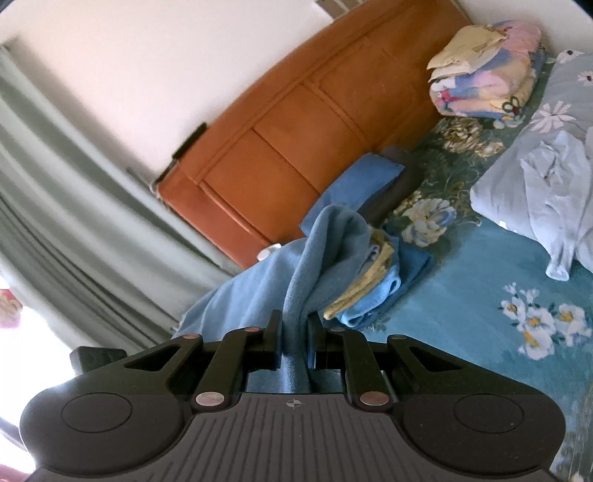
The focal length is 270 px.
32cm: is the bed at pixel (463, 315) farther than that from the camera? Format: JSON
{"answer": true}
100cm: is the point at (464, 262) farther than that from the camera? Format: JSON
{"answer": false}
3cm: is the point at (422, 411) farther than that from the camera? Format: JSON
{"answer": true}
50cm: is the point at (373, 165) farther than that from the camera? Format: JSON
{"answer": true}
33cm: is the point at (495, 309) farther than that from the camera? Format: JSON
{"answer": true}
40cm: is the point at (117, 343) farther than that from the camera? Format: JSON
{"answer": true}
